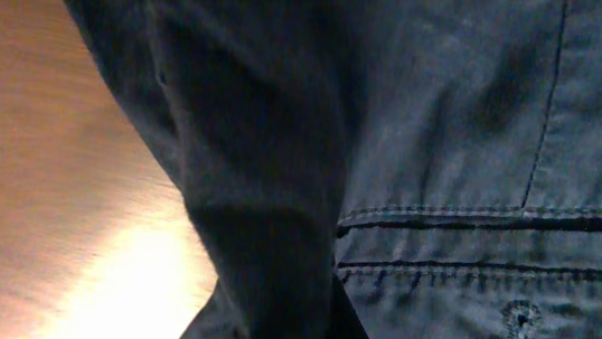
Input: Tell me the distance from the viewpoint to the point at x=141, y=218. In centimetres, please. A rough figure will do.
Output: around 15 centimetres
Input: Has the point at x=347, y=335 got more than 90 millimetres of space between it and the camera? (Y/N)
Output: N
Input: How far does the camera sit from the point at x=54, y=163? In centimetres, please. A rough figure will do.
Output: around 15 centimetres
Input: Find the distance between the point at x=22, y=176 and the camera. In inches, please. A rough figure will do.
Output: around 6 inches
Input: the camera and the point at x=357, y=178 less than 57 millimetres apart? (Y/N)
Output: N
